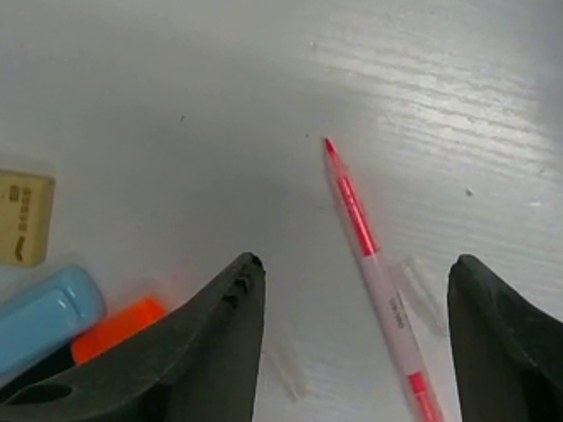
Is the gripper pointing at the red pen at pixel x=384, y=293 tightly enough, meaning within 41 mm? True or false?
False

